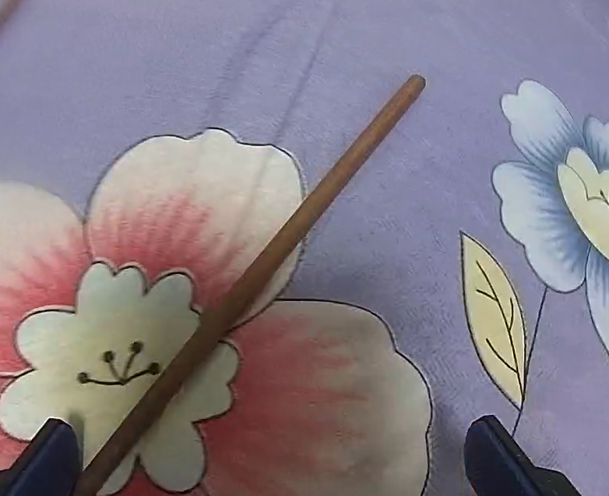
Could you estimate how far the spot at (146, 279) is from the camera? 12.9 cm
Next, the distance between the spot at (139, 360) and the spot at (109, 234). 3.9 cm
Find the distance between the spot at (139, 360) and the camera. 12.0 cm
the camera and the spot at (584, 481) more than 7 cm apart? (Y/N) Y
